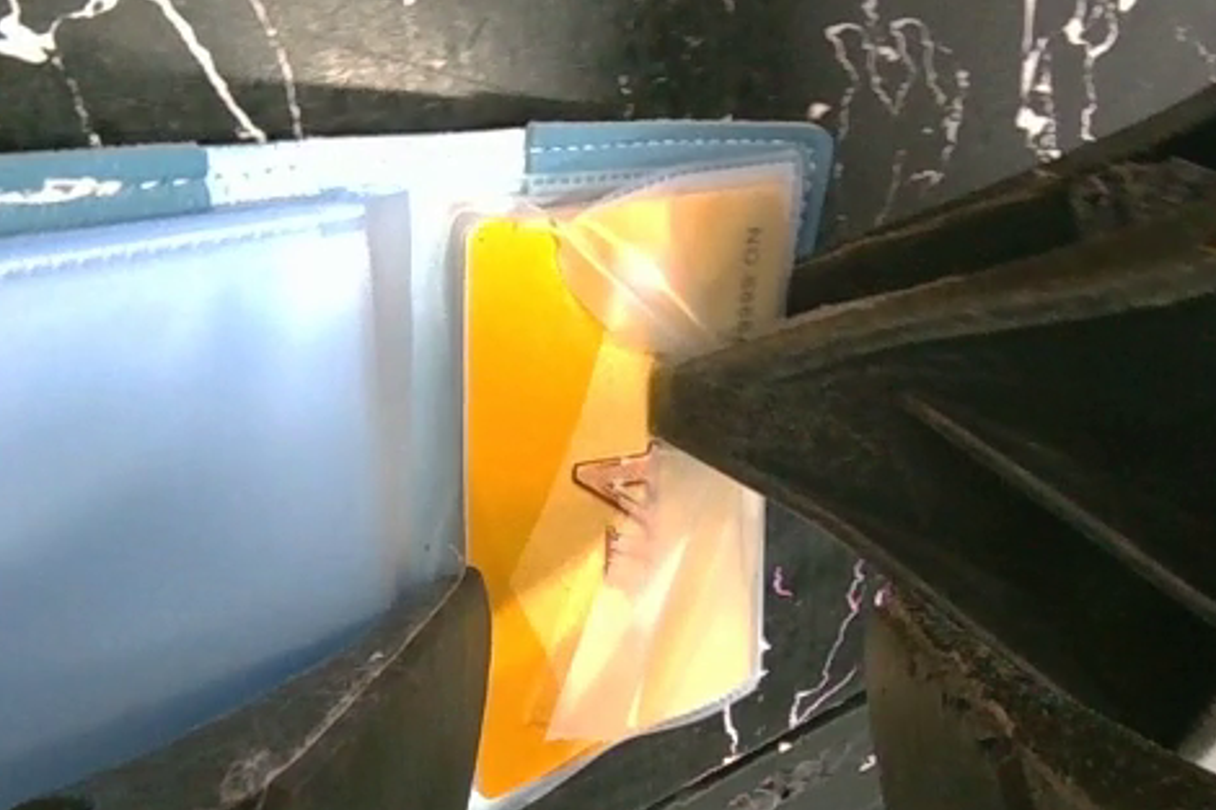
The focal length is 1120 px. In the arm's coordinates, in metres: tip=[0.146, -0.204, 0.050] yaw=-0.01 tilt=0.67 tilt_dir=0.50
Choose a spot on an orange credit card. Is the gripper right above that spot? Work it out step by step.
Orange credit card: pixel (529, 420)
Going straight down, the gripper lands at: (586, 512)
Offset right in the image ≈ -0.007 m
Offset up in the image ≈ 0.017 m
Image right, in the arm's axes = (cos(yaw), sin(yaw)) = (cos(-0.01), sin(-0.01)) = (1.000, -0.010)
Image up, in the arm's axes = (-sin(yaw), cos(yaw)) = (0.010, 1.000)
Move = offset right × image right + offset up × image up = -0.007 × (1.000, -0.010) + 0.017 × (0.010, 1.000) = (-0.007, 0.017) m
Target = tip + move = (0.146, -0.204) + (-0.007, 0.017) = (0.139, -0.187) m
Distance to move = √((-0.007)² + 0.017²) = 0.018 m
Lined up (within 0.02 m)? 0.018 < 0.02, so yes
